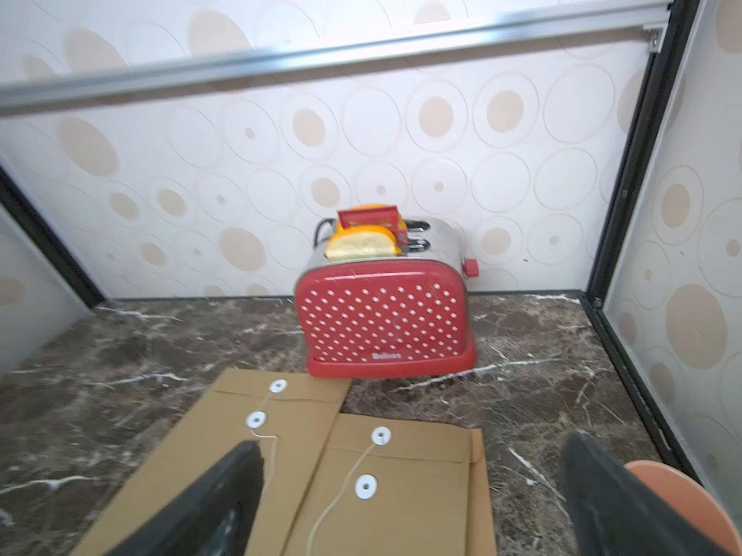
Please say distance from gripper finger tip until the red toaster. Report lengths in mm. Roughly is fine. 337
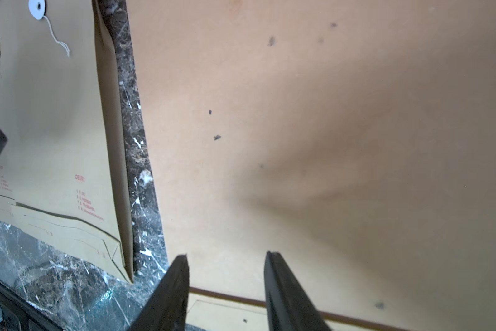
Please say distance from gripper finger tip until the paper at 350,70. Report lengths in mm. Roughly is fine. 99
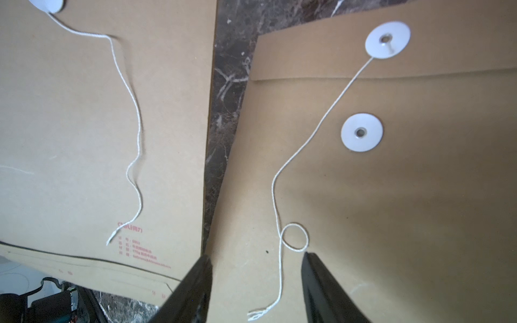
Please say distance from gripper finger tip until the white disc at 361,130. Report lengths in mm. Roughly is fine. 105
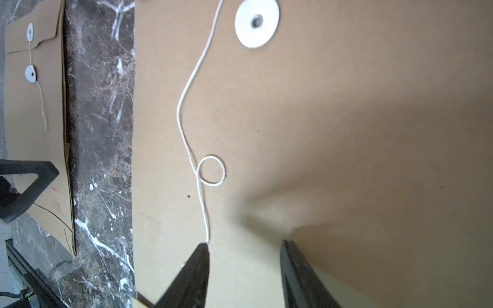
Please say distance from gripper finger tip until the white disc at 257,13. Report lengths in mm. Roughly is fine. 123
